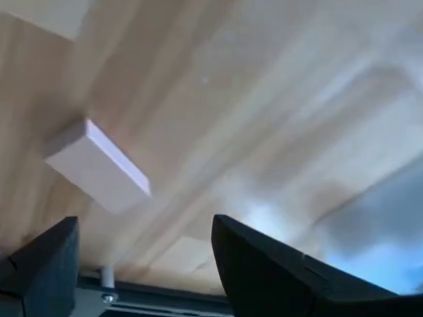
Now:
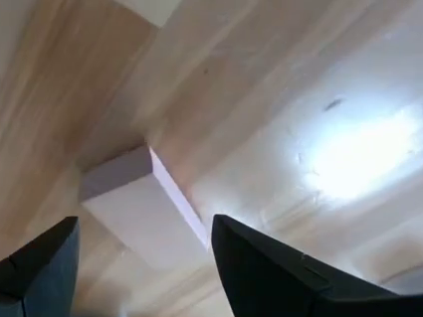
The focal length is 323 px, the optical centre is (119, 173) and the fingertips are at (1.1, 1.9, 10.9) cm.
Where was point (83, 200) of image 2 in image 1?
[43, 158]
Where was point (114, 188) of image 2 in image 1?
[62, 146]
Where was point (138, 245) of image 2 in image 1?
[98, 195]
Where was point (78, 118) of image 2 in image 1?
[34, 104]
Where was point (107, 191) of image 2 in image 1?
[59, 151]
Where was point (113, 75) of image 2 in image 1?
[50, 75]
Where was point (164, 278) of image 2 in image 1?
[132, 226]
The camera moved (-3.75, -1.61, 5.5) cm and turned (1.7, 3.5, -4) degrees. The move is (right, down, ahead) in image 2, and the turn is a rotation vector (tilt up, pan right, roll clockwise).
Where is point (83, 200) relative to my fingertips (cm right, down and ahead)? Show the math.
Same point in image 1: (43, 158)
Lens distortion: small
Without the rotation = (43, 158) rotated by (-1.7, -3.5, 4) degrees = (23, 161)
Disparity in x = 23 - 83 = -60 px
Pixels from centre = 23 - 119 = -96 px
Depth = (focal length * move right - pixels from centre * move ahead) / disparity = (323 * (-3.75) - (-96) * 5.5) / (-60) = (-1211.25 - (-528)) / (-60) = -683.25 / (-60) = 11.4 cm
Right of the camera = (x - centre x) * depth / focal length = (83 - 119) * 11.4 / 323 = -1.3 cm
Down from the camera = (y - centre y) * depth / focal length = (200 - 173) * 11.4 / 323 = 1.0 cm
From the fingertips = (right, down, depth) - fingertips = (-1.3, 1.0, 11.4) - (1.1, 1.9, 10.9) = (-2.4, -0.9, 0.5) cm
Between the fingers? maybe
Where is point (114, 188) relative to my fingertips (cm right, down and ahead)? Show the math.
Same point in image 1: (62, 146)
Lens distortion: small
Without the rotation = (62, 146) rotated by (-1.7, -3.5, 4) degrees = (43, 151)
Disparity in x = 43 - 114 = -71 px
Pixels from centre = 43 - 119 = -76 px
Depth = (focal length * move right - pixels from centre * move ahead) / disparity = (323 * (-3.75) - (-76) * 5.5) / (-71) = (-1211.25 - (-418)) / (-71) = -793.25 / (-71) = 11.2 cm
Right of the camera = (x - centre x) * depth / focal length = (114 - 119) * 11.2 / 323 = -0.2 cm
Down from the camera = (y - centre y) * depth / focal length = (188 - 173) * 11.2 / 323 = 0.5 cm
From the fingertips = (right, down, depth) - fingertips = (-0.2, 0.5, 11.2) - (1.1, 1.9, 10.9) = (-1.3, -1.4, 0.3) cm
Between the fingers? maybe
